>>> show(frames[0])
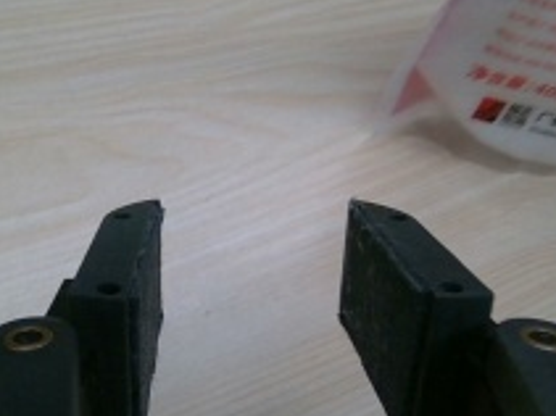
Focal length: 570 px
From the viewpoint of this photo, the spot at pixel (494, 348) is 76 millimetres away.
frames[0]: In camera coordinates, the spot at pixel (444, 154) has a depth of 219 millimetres.
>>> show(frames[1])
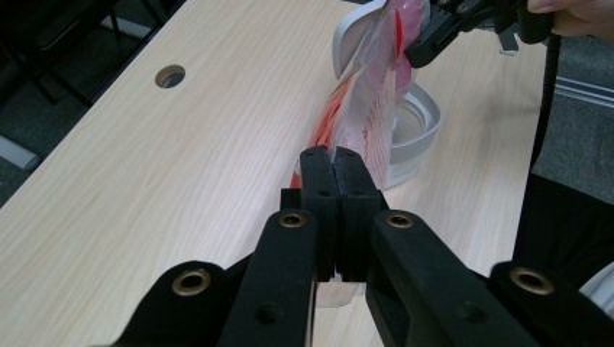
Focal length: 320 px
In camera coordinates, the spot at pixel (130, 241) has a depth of 376 millimetres.
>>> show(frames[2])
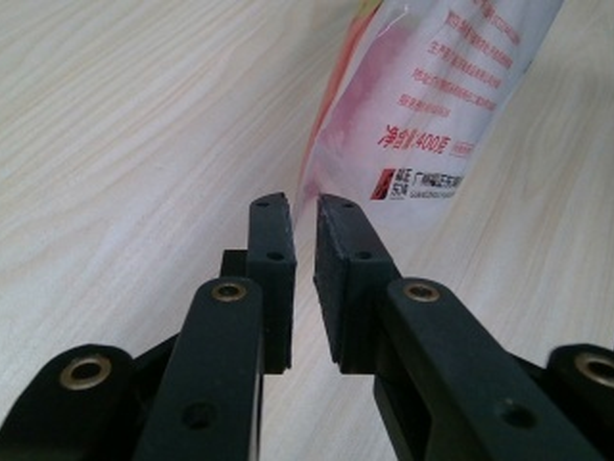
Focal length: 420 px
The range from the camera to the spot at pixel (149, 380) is 62 millimetres.
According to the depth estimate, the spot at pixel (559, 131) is 298 millimetres from the camera.
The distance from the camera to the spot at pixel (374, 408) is 179 millimetres.
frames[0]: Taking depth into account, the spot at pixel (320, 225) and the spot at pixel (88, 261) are 109 millimetres apart.
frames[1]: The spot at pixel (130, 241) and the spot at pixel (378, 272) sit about 380 millimetres from each other.
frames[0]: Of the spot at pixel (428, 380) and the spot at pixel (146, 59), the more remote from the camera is the spot at pixel (146, 59).
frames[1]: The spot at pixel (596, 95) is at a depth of 1106 millimetres.
